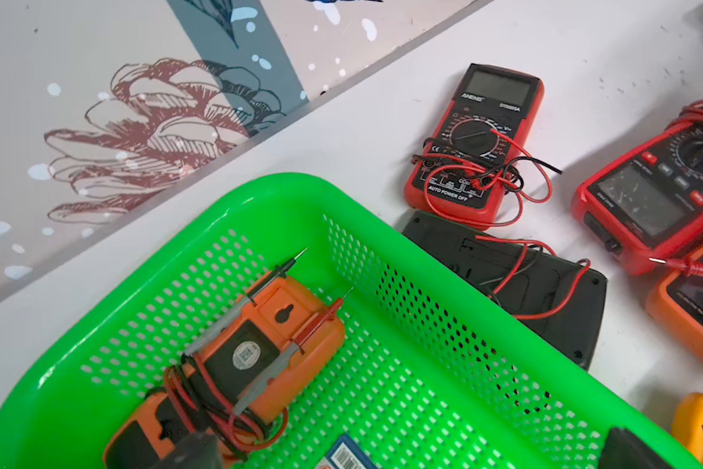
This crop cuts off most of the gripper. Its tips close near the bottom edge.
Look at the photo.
| offset to the basket at pixel (464, 459), gripper frame | right: 3.8 cm / down: 18.0 cm / forward: 11.9 cm |
| jaw tip to the looped leads at pixel (216, 410) distance | 23.1 cm |
